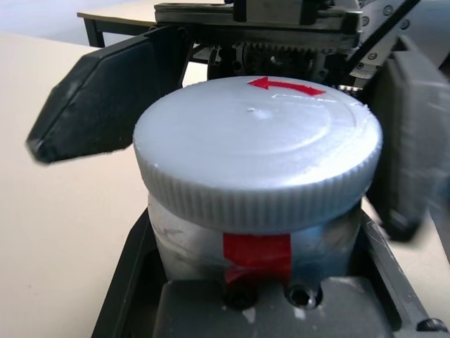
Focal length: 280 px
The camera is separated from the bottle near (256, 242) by 6.0 centimeters.
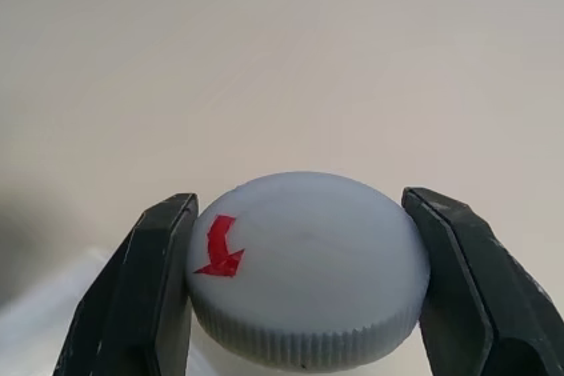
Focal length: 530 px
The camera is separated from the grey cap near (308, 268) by 10.4 centimeters.
